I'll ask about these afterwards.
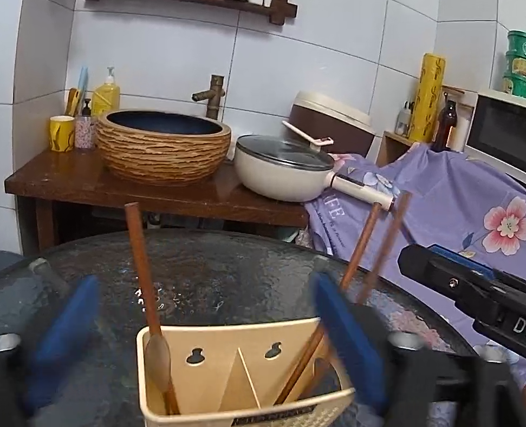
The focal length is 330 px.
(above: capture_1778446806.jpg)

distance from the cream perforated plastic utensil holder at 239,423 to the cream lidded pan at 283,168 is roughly 27.4 in
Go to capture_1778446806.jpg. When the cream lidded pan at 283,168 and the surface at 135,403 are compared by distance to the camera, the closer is the surface at 135,403.
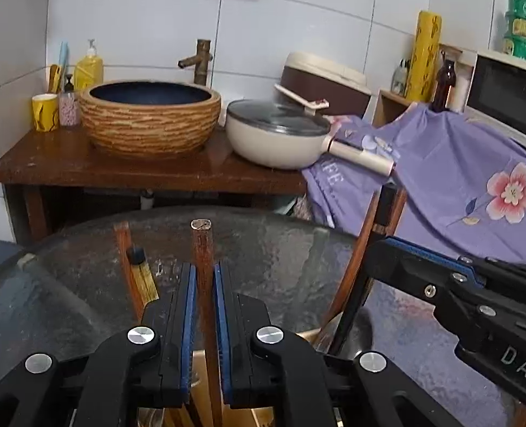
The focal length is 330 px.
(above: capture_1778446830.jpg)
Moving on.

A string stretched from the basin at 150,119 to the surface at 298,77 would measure 19.5 in.
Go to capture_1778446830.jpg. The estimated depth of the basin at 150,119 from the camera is 26.6 in.
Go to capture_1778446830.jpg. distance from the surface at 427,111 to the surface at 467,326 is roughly 44.0 in
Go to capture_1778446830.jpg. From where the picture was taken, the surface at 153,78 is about 39.9 in away.
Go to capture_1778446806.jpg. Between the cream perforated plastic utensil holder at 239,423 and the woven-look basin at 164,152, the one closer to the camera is the cream perforated plastic utensil holder.
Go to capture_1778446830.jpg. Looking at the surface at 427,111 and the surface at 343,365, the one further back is the surface at 427,111.
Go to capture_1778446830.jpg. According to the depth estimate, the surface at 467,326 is 3.7 in from the camera.
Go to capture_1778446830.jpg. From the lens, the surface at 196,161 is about 32.0 in away.
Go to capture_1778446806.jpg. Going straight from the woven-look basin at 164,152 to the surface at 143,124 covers 12.6 in.
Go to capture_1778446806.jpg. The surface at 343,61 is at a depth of 46.5 in.
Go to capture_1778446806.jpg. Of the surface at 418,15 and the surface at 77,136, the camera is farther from the surface at 418,15.
